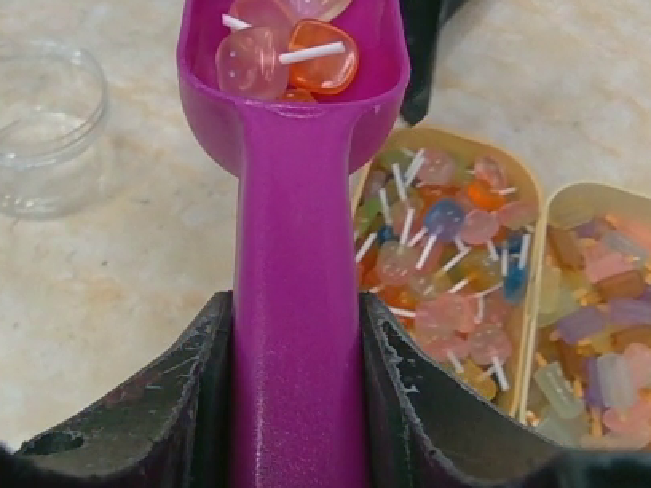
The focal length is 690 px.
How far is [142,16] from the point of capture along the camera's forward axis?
0.48 meters

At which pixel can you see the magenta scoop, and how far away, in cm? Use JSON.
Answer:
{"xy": [295, 133], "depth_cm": 14.5}

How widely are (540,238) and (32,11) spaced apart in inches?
14.55

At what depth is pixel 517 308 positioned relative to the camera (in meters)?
0.35

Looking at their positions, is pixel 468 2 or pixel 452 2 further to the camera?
pixel 468 2

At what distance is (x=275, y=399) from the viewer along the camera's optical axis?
0.11 metres

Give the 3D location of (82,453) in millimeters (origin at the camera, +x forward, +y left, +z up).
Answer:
(70, 25, -21)

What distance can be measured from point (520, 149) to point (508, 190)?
0.08m

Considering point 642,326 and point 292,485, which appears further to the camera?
point 642,326

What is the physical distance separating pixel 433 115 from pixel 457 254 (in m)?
0.14

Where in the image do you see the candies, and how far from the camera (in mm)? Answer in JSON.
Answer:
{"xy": [291, 26], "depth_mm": 199}

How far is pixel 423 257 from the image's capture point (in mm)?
363

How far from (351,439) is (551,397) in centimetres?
25.9

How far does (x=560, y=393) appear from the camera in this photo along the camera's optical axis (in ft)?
1.12

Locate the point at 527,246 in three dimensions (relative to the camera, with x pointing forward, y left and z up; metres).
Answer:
(0.366, -0.107, -0.001)

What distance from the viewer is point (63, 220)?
387mm

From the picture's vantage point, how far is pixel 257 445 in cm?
10.7

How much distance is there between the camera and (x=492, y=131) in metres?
0.47

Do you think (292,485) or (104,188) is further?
(104,188)
